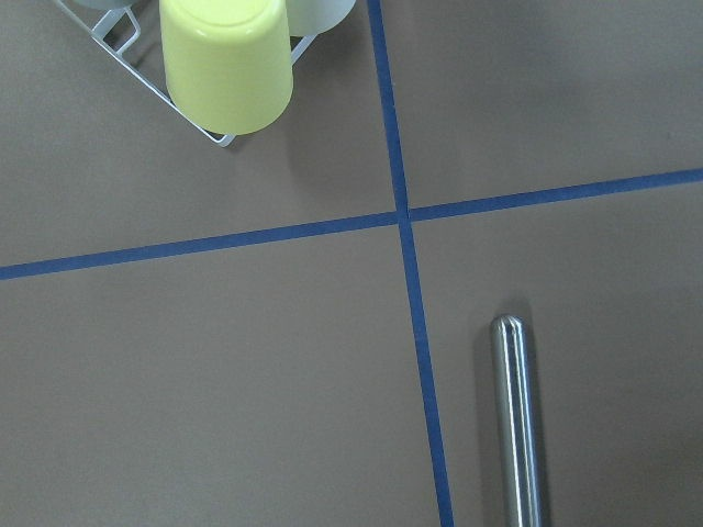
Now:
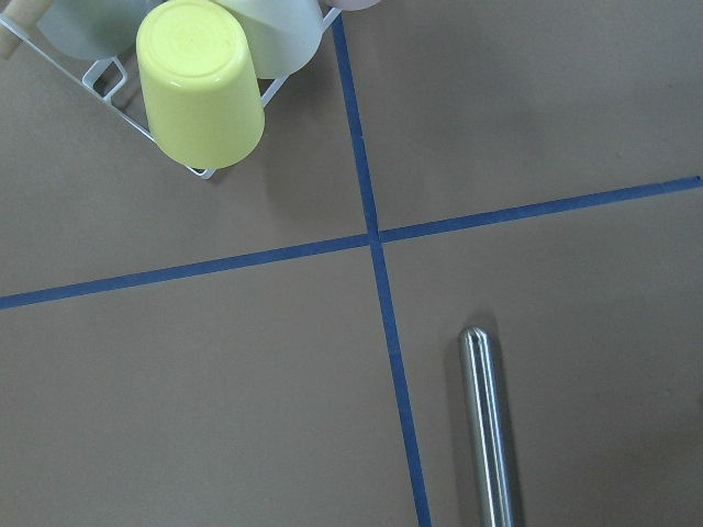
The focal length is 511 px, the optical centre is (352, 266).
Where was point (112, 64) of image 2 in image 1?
[124, 16]
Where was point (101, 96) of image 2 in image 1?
[113, 50]
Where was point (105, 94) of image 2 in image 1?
[117, 50]
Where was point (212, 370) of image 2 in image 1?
[226, 352]
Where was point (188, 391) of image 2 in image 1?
[200, 373]
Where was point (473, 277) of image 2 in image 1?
[509, 261]
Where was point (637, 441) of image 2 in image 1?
[674, 441]
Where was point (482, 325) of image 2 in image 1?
[517, 314]
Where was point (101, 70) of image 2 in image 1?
[113, 23]
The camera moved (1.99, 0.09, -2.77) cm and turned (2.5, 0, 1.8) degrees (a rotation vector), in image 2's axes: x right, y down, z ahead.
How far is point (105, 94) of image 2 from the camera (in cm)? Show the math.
Match in image 1: (117, 50)
Lens distortion: small
Corrected for the turn = (117, 50) rotated by (-2.5, 0, -1.8) degrees = (115, 83)
Shift in y = 83 − 94 = -11 px
Pixels from centre = 83 − 266 = -183 px
Depth = (focal length × move down − pixels from centre × move ahead) ÷ shift = (511 × 0.09 − (-183) × (-2.77)) ÷ (-11) = (45.99 − 506.91) ÷ (-11) = -460.92 ÷ (-11) = 41.9 cm
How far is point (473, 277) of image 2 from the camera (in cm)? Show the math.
Match in image 1: (509, 261)
Lens distortion: small
Corrected for the turn = (509, 261) rotated by (-2.5, 0, -1.8) degrees = (509, 278)
Shift in x = 509 − 473 = 36 px
Pixels from centre = 509 − 352 = 157 px
Depth = (focal length × move right − pixels from centre × move ahead) ÷ shift = (511 × 1.99 − 157 × (-2.77)) ÷ 36 = (1016.89 − (-434.89)) ÷ 36 = 1451.78 ÷ 36 = 40.3 cm
